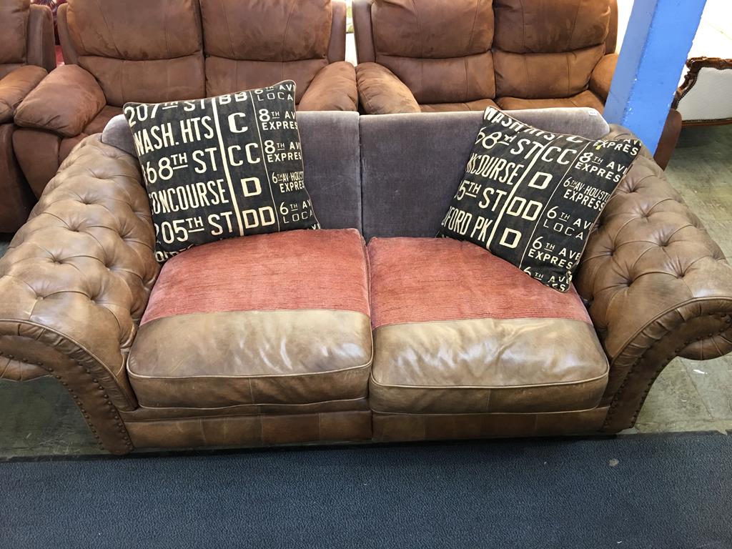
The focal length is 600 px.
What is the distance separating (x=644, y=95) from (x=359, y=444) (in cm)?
152

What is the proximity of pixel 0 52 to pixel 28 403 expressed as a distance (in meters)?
1.78

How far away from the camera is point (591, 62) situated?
2867 mm

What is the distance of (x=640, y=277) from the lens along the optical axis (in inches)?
61.5

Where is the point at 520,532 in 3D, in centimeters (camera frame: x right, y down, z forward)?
(41, 68, 159)

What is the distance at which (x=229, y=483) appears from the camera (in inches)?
67.0

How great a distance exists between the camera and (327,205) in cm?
200

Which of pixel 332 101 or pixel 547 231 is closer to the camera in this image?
pixel 547 231

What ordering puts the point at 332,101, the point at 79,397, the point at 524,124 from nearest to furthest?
the point at 79,397 → the point at 524,124 → the point at 332,101

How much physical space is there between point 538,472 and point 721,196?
6.39ft

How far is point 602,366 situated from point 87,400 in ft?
4.43

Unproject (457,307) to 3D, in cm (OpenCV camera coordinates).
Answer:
(25, 9, 166)

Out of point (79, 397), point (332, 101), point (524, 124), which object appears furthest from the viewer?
point (332, 101)

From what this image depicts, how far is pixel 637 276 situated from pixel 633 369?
25 centimetres

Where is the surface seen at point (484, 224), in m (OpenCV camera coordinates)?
(0.36, -0.15, 1.81)

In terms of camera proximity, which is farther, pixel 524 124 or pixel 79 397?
pixel 524 124

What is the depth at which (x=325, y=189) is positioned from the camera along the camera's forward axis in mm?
1976

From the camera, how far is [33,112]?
2371 millimetres

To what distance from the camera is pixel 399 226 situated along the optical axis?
204cm

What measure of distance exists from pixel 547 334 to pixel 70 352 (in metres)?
1.20

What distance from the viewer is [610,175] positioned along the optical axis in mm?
1658

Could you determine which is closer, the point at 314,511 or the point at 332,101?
the point at 314,511

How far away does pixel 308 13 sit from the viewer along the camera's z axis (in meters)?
2.69
